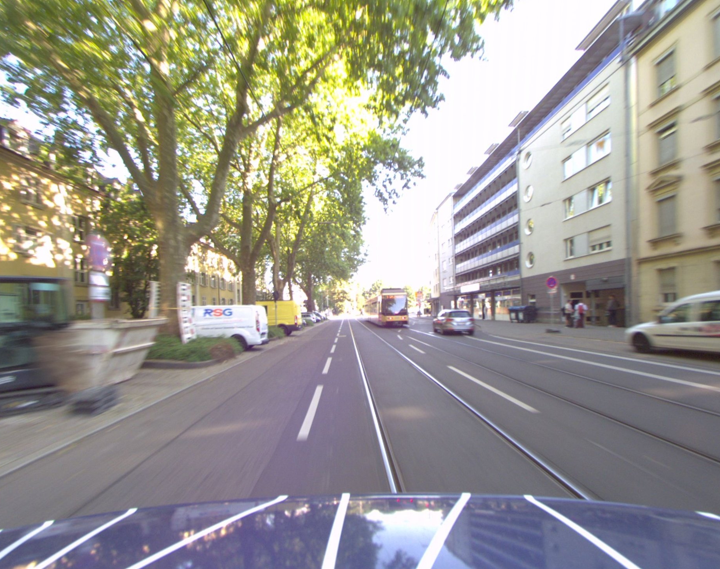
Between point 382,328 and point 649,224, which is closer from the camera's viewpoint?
point 649,224

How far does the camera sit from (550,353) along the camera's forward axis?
1163 centimetres

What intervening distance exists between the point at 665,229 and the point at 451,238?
3485 cm

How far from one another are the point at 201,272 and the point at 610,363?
42.2m

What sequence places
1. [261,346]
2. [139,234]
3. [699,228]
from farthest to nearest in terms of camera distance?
[139,234] → [699,228] → [261,346]

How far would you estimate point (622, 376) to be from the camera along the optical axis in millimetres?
7742

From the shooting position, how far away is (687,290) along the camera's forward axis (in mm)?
16751

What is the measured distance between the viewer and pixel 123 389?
787 cm

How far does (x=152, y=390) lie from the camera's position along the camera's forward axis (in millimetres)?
7582

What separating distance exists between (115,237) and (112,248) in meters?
1.01

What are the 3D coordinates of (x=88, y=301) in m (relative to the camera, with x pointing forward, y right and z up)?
(5.56, -4.41, -0.29)

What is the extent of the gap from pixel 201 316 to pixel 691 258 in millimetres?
21569

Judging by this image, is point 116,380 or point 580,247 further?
point 580,247

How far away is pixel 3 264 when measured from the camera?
58.3 feet

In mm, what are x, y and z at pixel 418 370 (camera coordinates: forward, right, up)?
(9181, 1498, -2261)

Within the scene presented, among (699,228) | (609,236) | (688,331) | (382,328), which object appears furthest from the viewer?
(382,328)

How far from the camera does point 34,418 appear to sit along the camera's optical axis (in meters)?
5.47

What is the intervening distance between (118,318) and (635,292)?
3407 cm

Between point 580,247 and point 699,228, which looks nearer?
point 699,228

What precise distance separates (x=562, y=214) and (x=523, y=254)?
5957 millimetres

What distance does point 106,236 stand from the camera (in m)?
22.1

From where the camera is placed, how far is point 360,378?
8.61 metres

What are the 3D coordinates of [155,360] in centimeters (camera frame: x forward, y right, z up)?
(1041, -626, -235)
